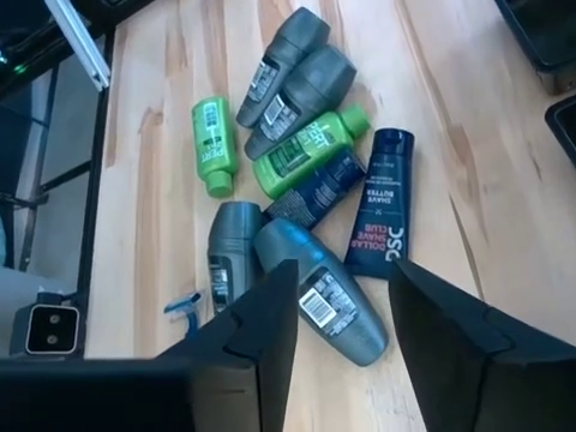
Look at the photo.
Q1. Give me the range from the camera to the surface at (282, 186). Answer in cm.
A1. approximately 31cm

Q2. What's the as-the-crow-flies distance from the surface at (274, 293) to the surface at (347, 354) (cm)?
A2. approximately 18cm

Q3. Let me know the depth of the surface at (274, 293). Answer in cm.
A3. approximately 8cm

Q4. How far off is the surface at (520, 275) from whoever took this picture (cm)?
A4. approximately 22cm

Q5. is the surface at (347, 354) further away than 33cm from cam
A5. no

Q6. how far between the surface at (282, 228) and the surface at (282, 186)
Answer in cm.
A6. approximately 5cm

